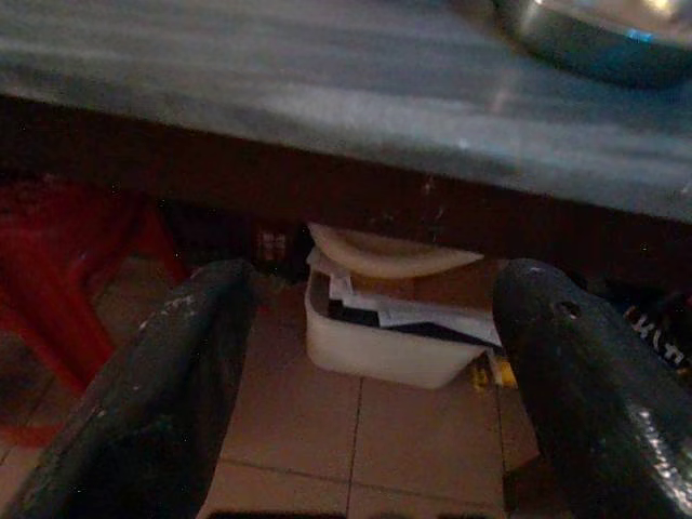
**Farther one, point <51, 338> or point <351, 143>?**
point <51, 338>

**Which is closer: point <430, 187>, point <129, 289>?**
point <430, 187>

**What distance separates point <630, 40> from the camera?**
~184 mm

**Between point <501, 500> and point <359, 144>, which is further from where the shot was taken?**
point <501, 500>

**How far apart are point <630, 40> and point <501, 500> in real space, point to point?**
~786 mm

